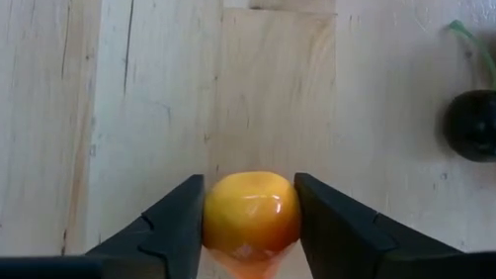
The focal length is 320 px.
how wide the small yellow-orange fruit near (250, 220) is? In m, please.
0.026 m

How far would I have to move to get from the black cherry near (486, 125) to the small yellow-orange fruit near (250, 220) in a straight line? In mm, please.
85 mm

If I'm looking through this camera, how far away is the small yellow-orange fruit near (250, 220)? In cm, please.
9.0 cm

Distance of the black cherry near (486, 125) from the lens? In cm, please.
10.4 cm

